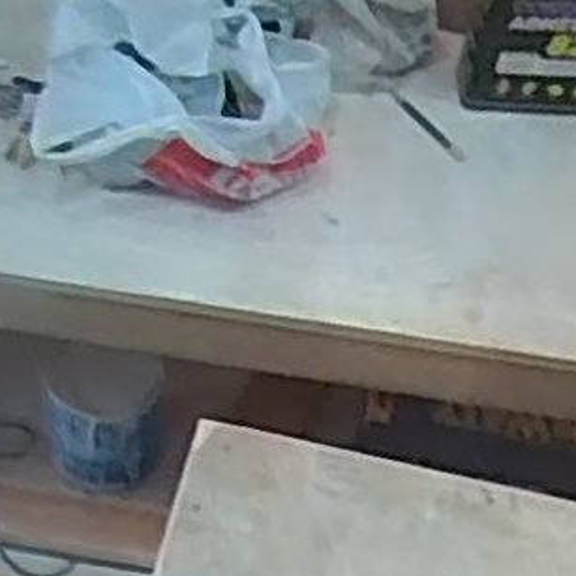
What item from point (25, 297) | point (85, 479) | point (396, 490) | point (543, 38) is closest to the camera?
point (396, 490)

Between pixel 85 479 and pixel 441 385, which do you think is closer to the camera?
pixel 441 385

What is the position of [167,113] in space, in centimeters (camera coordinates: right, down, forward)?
(-12.7, -18.3, 133.2)

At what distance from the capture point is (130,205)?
1360 millimetres

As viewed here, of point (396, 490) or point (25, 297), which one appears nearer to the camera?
point (396, 490)

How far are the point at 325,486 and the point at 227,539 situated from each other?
0.085m

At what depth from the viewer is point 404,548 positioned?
91.3cm

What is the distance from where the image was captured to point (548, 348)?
131.1cm

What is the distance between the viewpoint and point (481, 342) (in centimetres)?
131.9

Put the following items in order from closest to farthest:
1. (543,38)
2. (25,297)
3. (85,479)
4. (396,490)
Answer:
1. (396,490)
2. (25,297)
3. (543,38)
4. (85,479)

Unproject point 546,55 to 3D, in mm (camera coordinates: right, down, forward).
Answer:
(288, -259, 1481)

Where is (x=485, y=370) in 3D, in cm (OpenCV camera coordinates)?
(20.6, 8.8, 134.1)

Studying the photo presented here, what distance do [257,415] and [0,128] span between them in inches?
21.26

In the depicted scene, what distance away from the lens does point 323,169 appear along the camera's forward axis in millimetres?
1455

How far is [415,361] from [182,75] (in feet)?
1.308

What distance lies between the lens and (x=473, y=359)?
52.40 inches

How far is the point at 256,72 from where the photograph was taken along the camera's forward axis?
1405mm

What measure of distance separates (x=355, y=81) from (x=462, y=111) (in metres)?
0.131

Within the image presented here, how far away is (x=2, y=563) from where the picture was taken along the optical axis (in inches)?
63.54

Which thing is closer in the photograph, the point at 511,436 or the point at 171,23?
the point at 171,23

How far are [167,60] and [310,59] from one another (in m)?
0.181

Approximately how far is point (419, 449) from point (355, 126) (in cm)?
48.6

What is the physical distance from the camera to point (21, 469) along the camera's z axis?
1689mm
